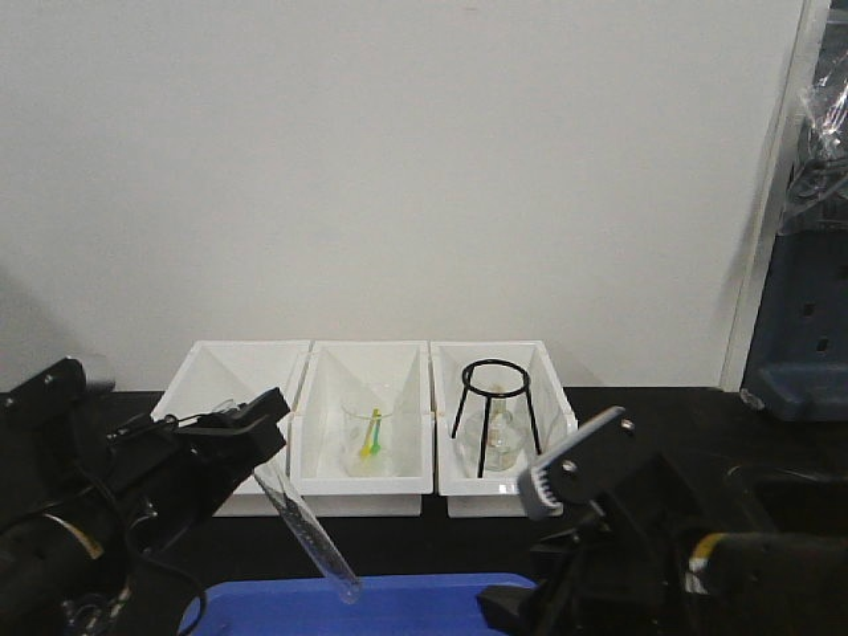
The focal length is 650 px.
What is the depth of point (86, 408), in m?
0.35
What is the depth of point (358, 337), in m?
0.95
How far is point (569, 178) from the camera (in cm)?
85.9
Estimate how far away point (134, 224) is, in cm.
88.0
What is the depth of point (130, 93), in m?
0.81
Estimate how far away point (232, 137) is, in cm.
83.4
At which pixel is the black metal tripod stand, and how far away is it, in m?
(467, 374), 0.887 m
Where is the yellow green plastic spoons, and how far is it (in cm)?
(371, 445), 82.2 cm
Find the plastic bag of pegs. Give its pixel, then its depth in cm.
(814, 188), 77.6 cm
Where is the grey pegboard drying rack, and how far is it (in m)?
(795, 363), 0.941 m
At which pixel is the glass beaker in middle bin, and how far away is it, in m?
(359, 410), 0.902 m
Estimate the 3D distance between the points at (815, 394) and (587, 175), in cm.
42.9
